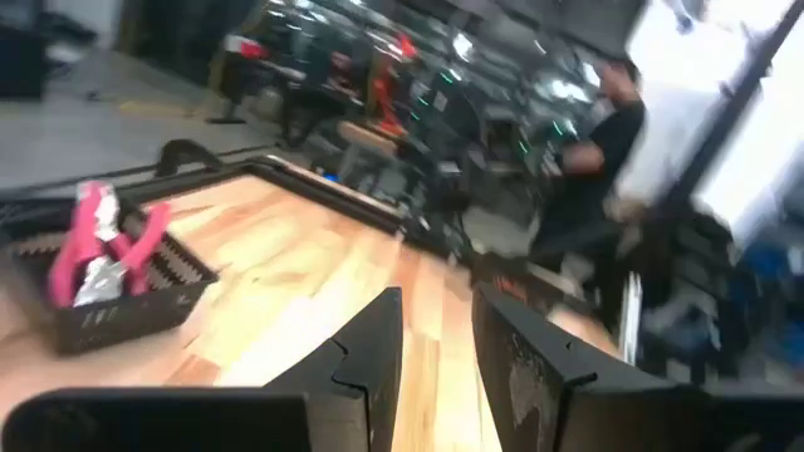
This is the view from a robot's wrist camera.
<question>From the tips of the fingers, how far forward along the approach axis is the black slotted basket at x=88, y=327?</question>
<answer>12.6 centimetres</answer>
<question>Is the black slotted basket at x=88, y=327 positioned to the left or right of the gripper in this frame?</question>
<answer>left</answer>
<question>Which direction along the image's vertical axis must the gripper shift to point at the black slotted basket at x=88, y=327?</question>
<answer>down</answer>
